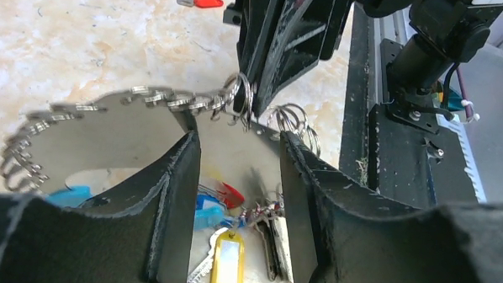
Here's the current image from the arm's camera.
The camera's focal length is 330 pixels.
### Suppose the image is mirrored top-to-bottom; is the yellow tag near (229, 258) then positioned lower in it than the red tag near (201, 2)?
no

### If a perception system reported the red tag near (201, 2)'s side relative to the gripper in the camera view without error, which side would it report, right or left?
left

